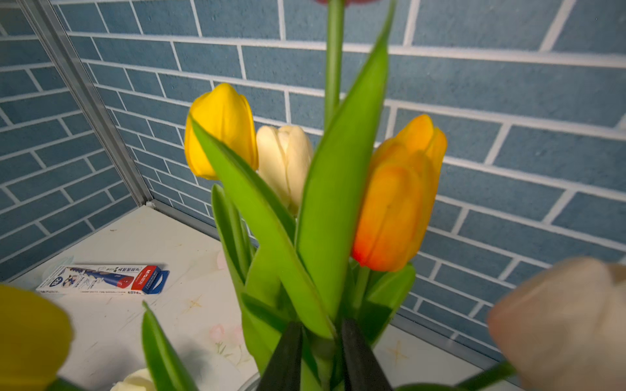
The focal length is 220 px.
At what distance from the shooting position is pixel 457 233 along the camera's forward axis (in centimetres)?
24.8

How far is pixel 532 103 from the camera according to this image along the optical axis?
16.6 centimetres

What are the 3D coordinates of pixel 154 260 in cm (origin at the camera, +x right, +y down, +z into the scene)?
(-32.4, 10.9, 44.0)

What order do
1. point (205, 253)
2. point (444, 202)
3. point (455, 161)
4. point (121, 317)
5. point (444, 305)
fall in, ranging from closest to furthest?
point (455, 161) < point (444, 202) < point (444, 305) < point (121, 317) < point (205, 253)

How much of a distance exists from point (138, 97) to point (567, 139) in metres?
0.583

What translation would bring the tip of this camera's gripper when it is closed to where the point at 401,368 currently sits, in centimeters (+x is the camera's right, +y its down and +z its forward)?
(11.9, 16.7, 21.4)

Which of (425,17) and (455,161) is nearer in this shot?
(425,17)

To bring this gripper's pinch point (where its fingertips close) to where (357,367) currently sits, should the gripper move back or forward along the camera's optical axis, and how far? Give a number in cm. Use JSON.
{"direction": "back", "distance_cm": 2.8}

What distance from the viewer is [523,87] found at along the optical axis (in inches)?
6.45

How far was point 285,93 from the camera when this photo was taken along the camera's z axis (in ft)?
0.860

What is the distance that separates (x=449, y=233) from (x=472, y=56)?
0.542ft

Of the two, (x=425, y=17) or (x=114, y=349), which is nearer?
(x=425, y=17)

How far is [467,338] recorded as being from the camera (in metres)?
0.324

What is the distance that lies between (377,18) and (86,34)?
1.632 feet

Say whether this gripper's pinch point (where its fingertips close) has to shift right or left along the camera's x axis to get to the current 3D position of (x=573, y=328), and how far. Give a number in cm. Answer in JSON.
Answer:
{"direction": "right", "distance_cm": 7.3}

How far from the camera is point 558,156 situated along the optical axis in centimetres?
17.5

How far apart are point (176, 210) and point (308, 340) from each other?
597 mm

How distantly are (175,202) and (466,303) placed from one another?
0.633 meters

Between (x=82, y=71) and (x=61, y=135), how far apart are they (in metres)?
0.129

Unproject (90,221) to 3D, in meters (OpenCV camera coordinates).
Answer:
(-0.542, 0.041, 0.528)

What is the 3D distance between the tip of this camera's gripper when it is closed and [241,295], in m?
0.039

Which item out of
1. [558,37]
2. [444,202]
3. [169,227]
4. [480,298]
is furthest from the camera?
[169,227]

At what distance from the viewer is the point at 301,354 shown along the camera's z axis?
0.082 m

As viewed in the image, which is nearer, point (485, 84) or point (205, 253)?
point (485, 84)

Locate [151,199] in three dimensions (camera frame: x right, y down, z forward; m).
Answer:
(-0.457, -0.008, 0.610)

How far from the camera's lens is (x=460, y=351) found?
12.91 inches

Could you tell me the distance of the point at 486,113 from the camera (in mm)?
182
